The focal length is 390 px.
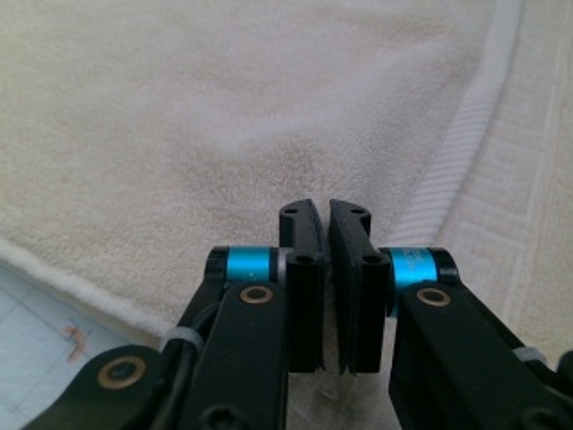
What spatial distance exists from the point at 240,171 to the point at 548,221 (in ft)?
0.382

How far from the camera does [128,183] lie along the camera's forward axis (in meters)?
0.147

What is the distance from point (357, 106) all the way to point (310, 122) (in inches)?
0.91

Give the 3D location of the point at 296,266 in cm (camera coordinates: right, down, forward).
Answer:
(0.2, 1.0, 7.9)

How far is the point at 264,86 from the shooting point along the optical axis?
17.9 cm

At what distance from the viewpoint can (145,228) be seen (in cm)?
13.6

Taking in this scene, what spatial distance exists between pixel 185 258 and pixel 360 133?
8.5 centimetres

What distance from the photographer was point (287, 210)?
0.106 m

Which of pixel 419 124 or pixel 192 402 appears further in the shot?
pixel 419 124

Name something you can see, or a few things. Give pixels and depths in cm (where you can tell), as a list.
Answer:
- fabric (172,108): 17.0 cm
- woven band (457,153)

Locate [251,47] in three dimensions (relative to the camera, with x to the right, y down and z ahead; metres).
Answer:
(-0.018, -0.084, 0.195)

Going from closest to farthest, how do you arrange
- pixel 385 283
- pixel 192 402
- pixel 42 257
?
pixel 192 402 < pixel 385 283 < pixel 42 257

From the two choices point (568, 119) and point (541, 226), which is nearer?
point (541, 226)

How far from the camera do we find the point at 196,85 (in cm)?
17.8

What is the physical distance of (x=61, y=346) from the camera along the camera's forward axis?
11.3 cm

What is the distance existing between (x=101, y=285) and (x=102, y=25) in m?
0.149

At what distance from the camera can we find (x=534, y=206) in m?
0.147

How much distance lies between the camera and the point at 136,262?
129 mm
